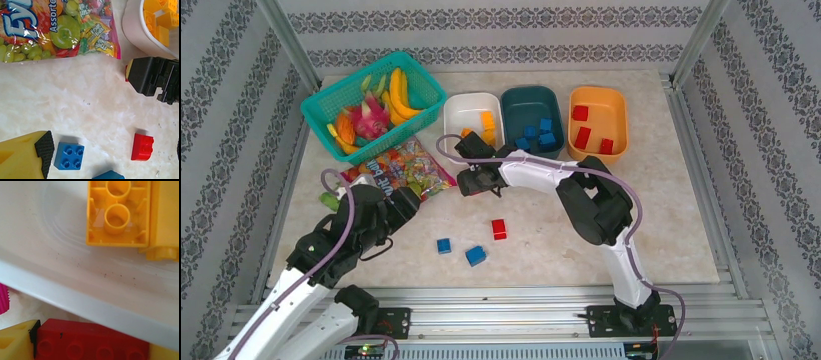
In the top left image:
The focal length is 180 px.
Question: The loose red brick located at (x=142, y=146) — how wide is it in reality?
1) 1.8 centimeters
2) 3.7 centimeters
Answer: 2) 3.7 centimeters

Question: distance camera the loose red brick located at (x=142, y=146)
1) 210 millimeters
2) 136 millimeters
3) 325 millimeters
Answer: 3) 325 millimeters

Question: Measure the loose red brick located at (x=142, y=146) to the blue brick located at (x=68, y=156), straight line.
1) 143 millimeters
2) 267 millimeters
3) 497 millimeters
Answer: 1) 143 millimeters

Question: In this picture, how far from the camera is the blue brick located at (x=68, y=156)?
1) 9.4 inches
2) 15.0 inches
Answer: 1) 9.4 inches

